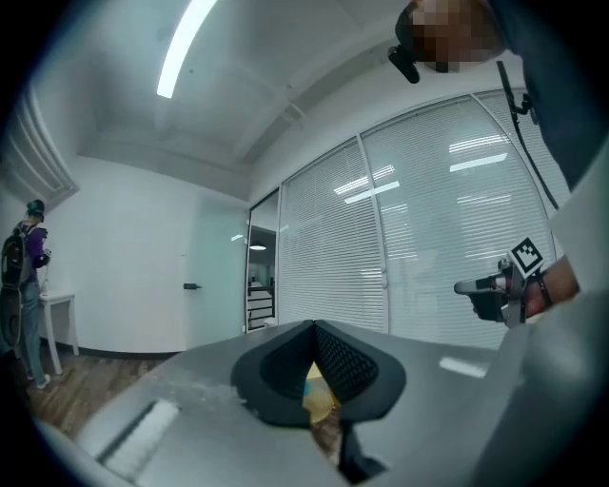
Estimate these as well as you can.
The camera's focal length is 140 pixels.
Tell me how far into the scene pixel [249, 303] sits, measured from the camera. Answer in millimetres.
around 2410 mm

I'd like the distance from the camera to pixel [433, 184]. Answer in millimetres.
around 708 mm

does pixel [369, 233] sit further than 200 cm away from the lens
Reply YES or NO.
NO

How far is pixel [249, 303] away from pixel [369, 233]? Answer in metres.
around 2.368 m

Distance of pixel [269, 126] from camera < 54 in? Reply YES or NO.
NO

